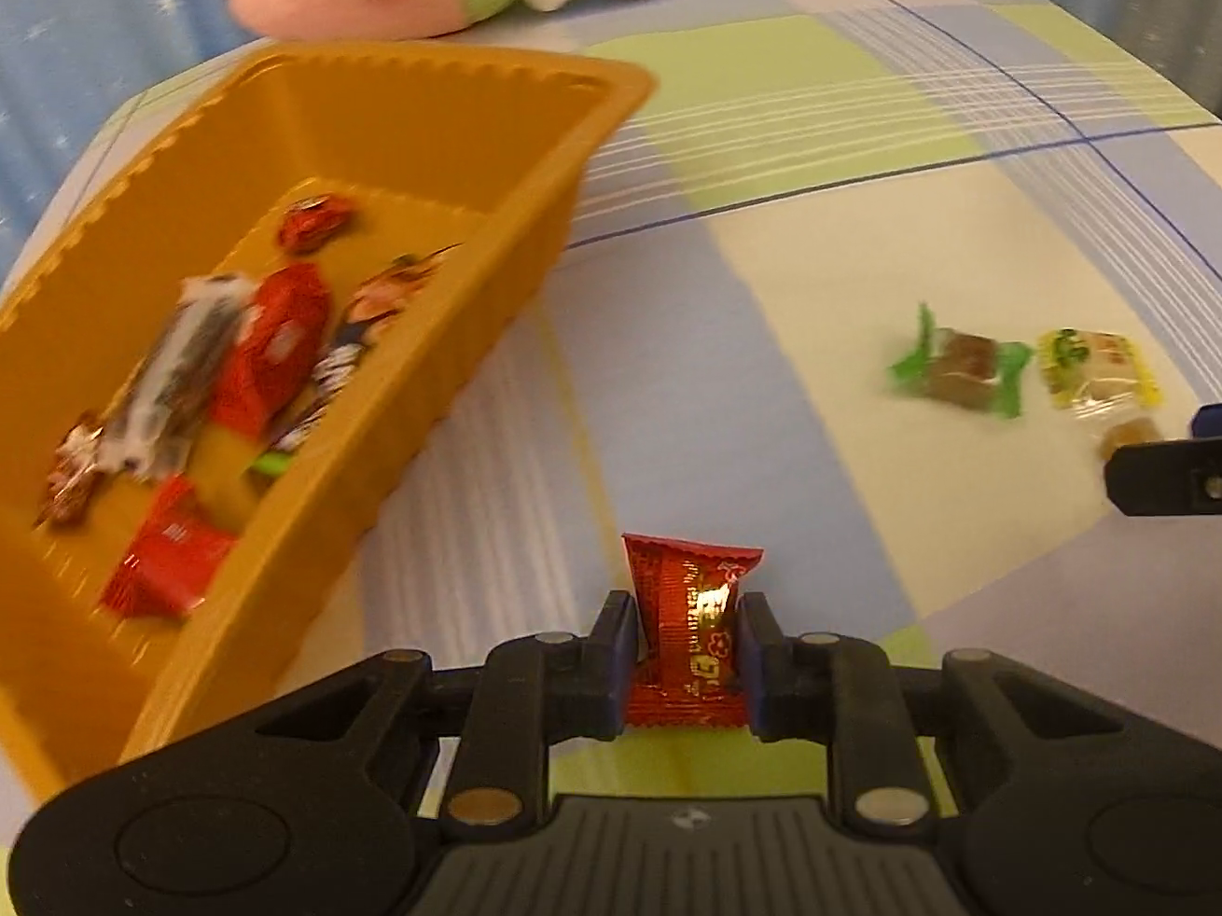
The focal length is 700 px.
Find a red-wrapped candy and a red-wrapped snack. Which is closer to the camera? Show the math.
Red-wrapped candy: at (311, 220), depth ~ 24.7 cm
Red-wrapped snack: at (684, 582), depth ~ 15.3 cm
Depths: 15.3 < 24.7
Closer to the camera: red-wrapped snack
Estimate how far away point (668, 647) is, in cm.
14.7
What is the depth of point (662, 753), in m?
0.156
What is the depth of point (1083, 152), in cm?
29.4
